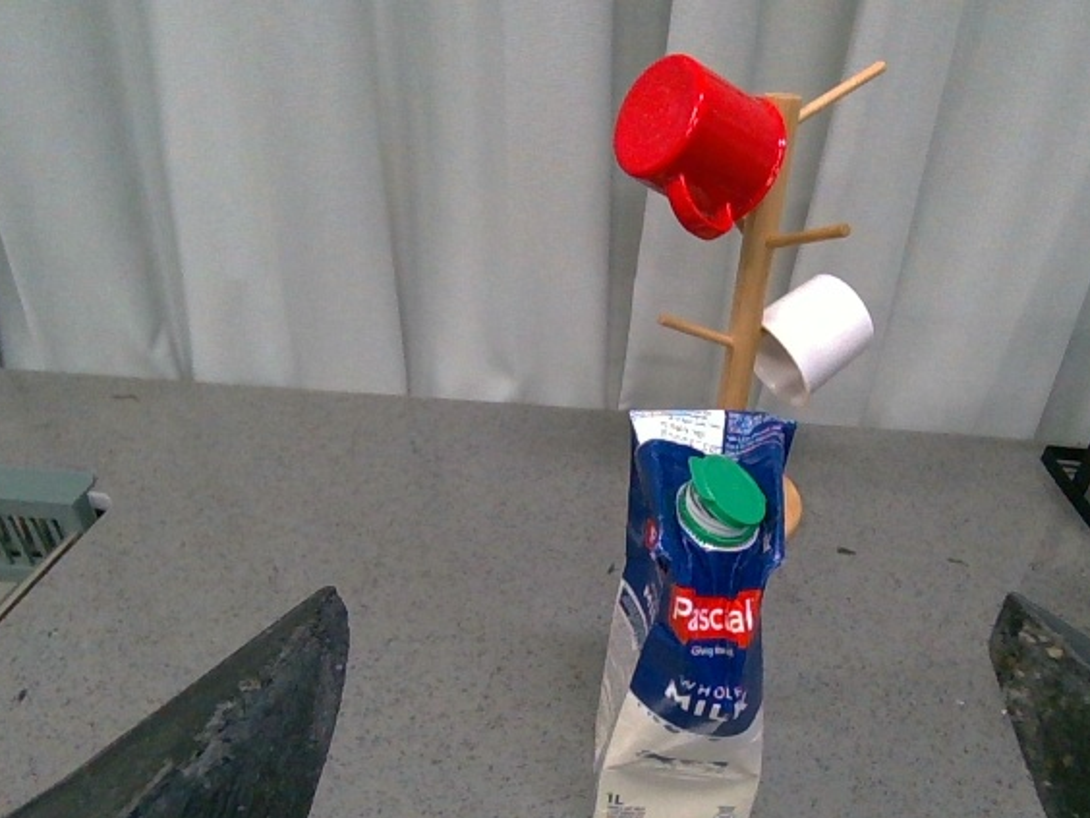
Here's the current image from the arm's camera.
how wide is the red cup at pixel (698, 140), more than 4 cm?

yes

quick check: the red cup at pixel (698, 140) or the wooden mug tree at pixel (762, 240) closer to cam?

the red cup

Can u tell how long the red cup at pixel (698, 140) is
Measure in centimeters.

roughly 9.2 cm

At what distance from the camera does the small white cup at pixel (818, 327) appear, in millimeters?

roughly 512 mm

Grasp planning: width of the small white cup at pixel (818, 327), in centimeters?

roughly 6.1 cm

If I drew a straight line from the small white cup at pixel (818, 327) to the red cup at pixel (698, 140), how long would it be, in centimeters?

roughly 16.9 cm

